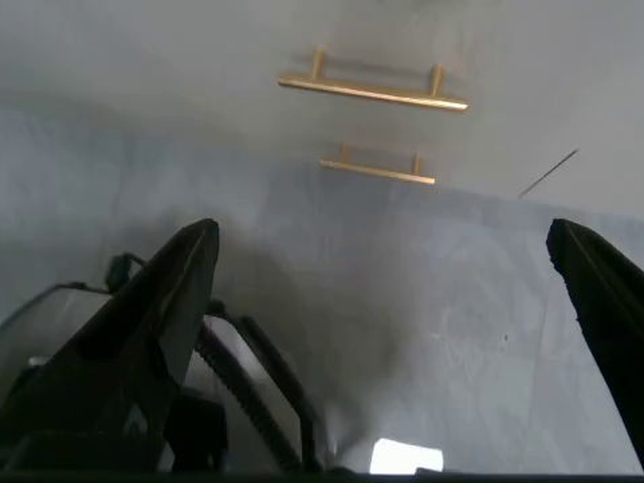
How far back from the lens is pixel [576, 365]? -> Depth: 654 millimeters.
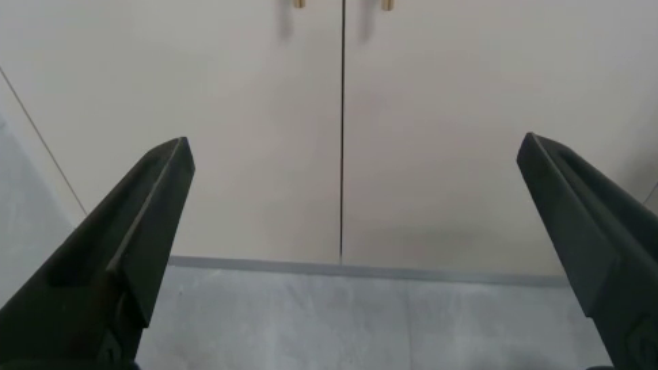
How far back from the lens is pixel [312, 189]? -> Depth: 555 millimeters.
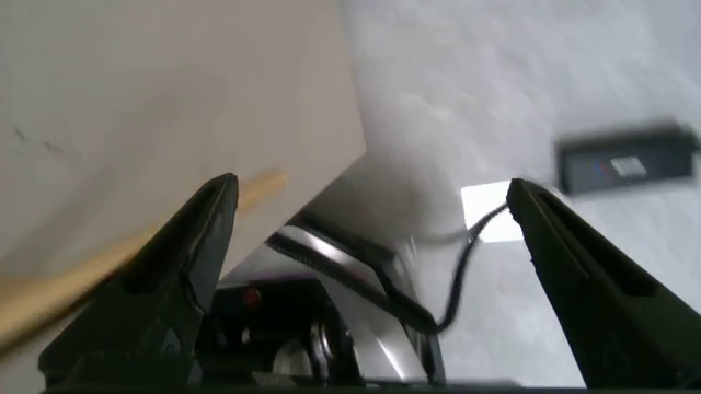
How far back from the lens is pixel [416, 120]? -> Depth: 736 millimeters.
